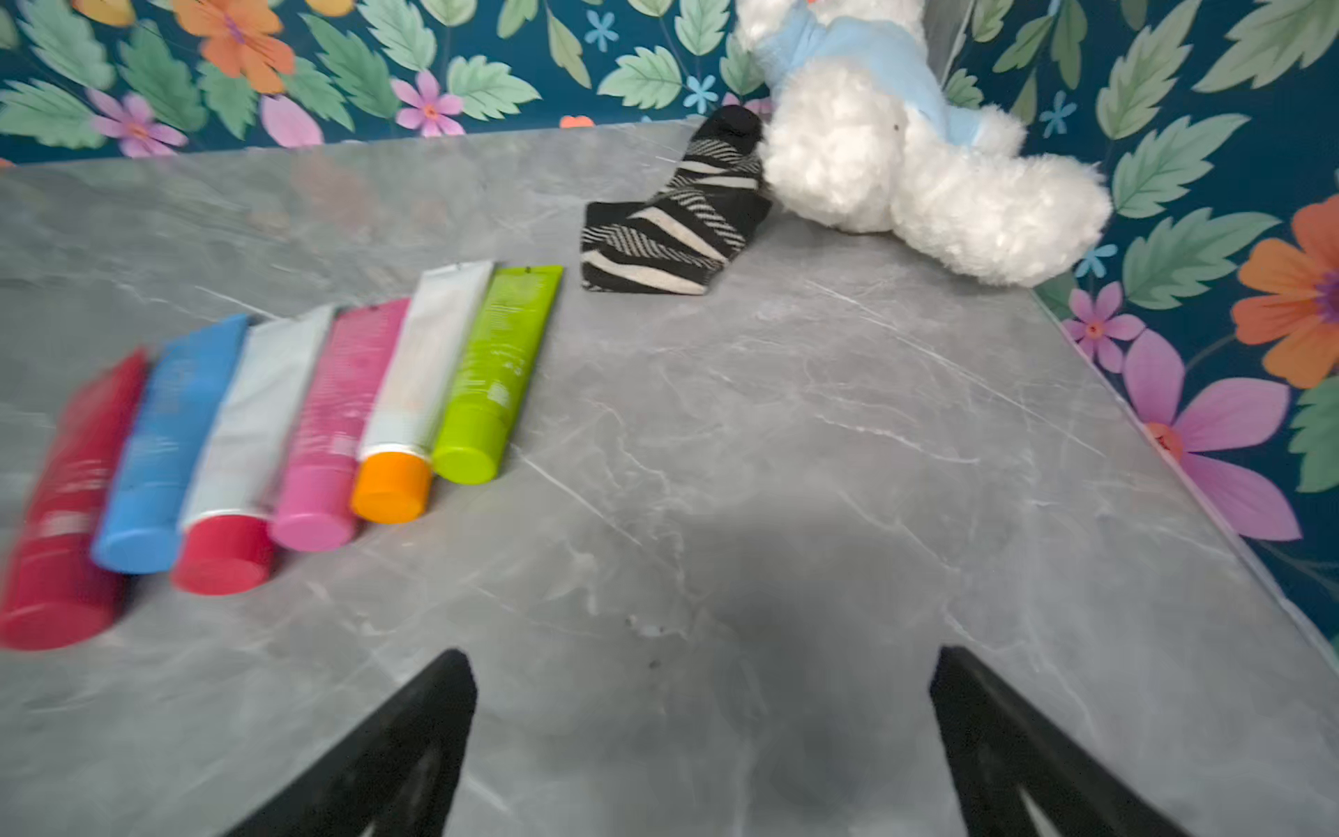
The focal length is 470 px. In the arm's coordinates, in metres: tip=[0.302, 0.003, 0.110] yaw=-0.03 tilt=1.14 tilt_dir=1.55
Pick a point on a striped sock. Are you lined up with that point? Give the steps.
Striped sock: at (675, 231)
Spot straight below the gripper: (691, 740)
Gap right in the image: about -0.011 m
Gap up in the image: about 0.263 m
Image right, in the arm's axes = (cos(yaw), sin(yaw)) = (cos(-0.03), sin(-0.03)) = (1.000, -0.030)
Image up, in the arm's axes = (-sin(yaw), cos(yaw)) = (0.030, 1.000)
Move = gap right * image right + gap up * image up = -0.011 * (1.000, -0.030) + 0.263 * (0.030, 1.000) = (-0.003, 0.263) m
Goal = tip + move = (0.302, 0.003) + (-0.003, 0.263) = (0.299, 0.266) m
Distance to move = sqrt((-0.003)^2 + 0.263^2) = 0.263 m
Lined up (within 0.02 m)? 0.263 >= 0.02, so no
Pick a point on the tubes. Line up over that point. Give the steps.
Tubes: at (319, 420)
Spot straight below the gripper: (691, 740)
Gap right in the image: about -0.189 m
Gap up in the image: about 0.123 m
Image right, in the arm's axes = (cos(yaw), sin(yaw)) = (cos(-0.03), sin(-0.03)) = (1.000, -0.030)
Image up, in the arm's axes = (-sin(yaw), cos(yaw)) = (0.030, 1.000)
Move = gap right * image right + gap up * image up = -0.189 * (1.000, -0.030) + 0.123 * (0.030, 1.000) = (-0.185, 0.129) m
Goal = tip + move = (0.302, 0.003) + (-0.185, 0.129) = (0.117, 0.132) m
Distance to move = sqrt((-0.185)^2 + 0.129^2) = 0.226 m
Lined up before moving (within 0.02 m)? 0.226 >= 0.02, so no
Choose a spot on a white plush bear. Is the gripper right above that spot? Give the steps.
White plush bear: at (904, 160)
Spot straight below the gripper: (691, 740)
Gap right in the image: about 0.123 m
Gap up in the image: about 0.255 m
Image right, in the arm's axes = (cos(yaw), sin(yaw)) = (cos(-0.03), sin(-0.03)) = (1.000, -0.030)
Image up, in the arm's axes = (-sin(yaw), cos(yaw)) = (0.030, 1.000)
Move = gap right * image right + gap up * image up = 0.123 * (1.000, -0.030) + 0.255 * (0.030, 1.000) = (0.131, 0.251) m
Goal = tip + move = (0.302, 0.003) + (0.131, 0.251) = (0.433, 0.254) m
Distance to move = sqrt(0.131^2 + 0.251^2) = 0.283 m
Lined up (within 0.02 m)? 0.283 >= 0.02, so no
